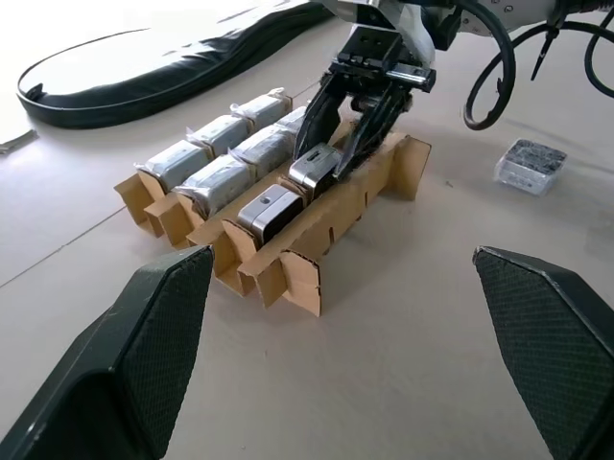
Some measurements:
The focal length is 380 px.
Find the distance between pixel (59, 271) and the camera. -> 0.24 m
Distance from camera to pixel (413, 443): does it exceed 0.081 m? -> yes
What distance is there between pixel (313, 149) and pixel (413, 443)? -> 0.18 m
